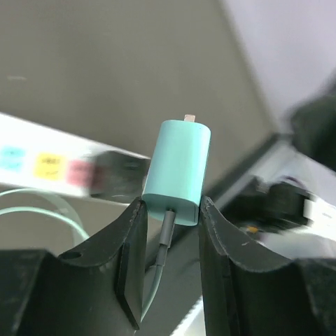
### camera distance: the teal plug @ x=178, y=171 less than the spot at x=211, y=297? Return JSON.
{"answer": false}

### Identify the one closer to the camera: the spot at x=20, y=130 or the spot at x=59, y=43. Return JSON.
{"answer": "spot at x=20, y=130"}

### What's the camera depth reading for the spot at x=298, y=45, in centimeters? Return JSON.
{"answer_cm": 63}

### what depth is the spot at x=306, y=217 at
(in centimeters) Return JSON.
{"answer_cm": 46}

